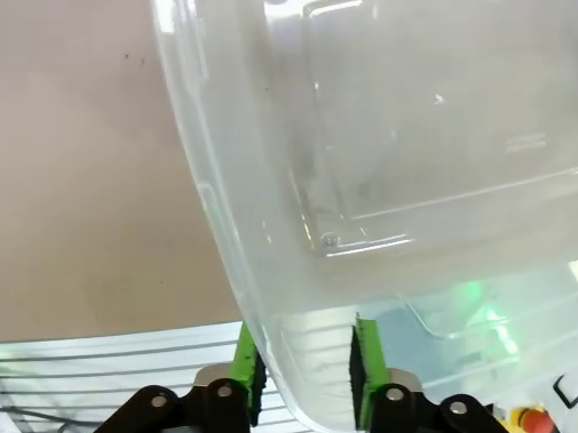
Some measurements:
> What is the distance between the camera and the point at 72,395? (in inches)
17.5 in
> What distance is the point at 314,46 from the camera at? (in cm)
17.4 cm
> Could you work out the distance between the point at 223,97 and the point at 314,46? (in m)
0.046 m
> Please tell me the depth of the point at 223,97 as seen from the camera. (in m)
0.177 m
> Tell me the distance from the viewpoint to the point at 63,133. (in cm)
18.4 cm
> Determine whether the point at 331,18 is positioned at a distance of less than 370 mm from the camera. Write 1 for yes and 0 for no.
1
